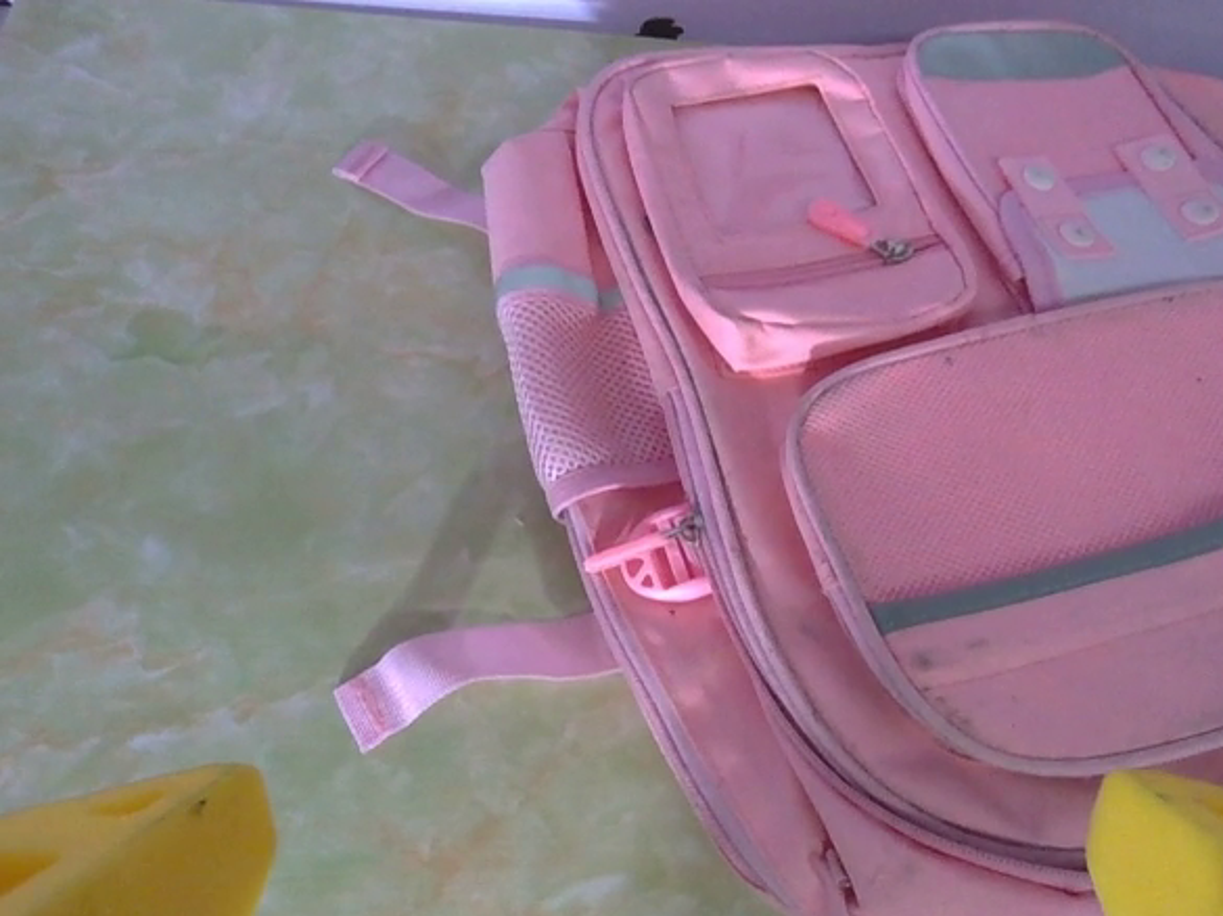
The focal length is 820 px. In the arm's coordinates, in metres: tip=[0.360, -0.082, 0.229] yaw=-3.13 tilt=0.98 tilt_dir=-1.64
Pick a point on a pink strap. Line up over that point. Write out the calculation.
Pink strap: pixel (429, 668)
Where the gripper would land: (601, 856)
Gap right in the image ≈ -0.066 m
Gap up in the image ≈ 0.061 m
Image right, in the arm's axes = (cos(yaw), sin(yaw)) = (cos(-3.13), sin(-3.13)) = (-1.000, -0.012)
Image up, in the arm's axes = (-sin(yaw), cos(yaw)) = (0.012, -1.000)
Move = gap right × image right + gap up × image up = -0.066 × (-1.000, -0.012) + 0.061 × (0.012, -1.000) = (0.067, -0.060) m
New position = tip + move = (0.360, -0.082) + (0.067, -0.060) = (0.427, -0.142) m
Length of the move = √(0.067² + (-0.060)²) = 0.090 m
Lined up to begin with (within 0.02 m)? 0.090 ≥ 0.02, so no
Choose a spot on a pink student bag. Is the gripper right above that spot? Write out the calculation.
Pink student bag: pixel (922, 350)
Where the gripper would land: (601, 856)
Gap right in the image ≈ 0.097 m
Gap up in the image ≈ 0.157 m
Image right, in the arm's axes = (cos(yaw), sin(yaw)) = (cos(-3.13), sin(-3.13)) = (-1.000, -0.012)
Image up, in the arm's axes = (-sin(yaw), cos(yaw)) = (0.012, -1.000)
Move = gap right × image right + gap up × image up = 0.097 × (-1.000, -0.012) + 0.157 × (0.012, -1.000) = (-0.095, -0.158) m
New position = tip + move = (0.360, -0.082) + (-0.095, -0.158) = (0.265, -0.240) m
Length of the move = √((-0.095)² + (-0.158)²) = 0.184 m
Lined up (within 0.02 m)? 0.184 ≥ 0.02, so no
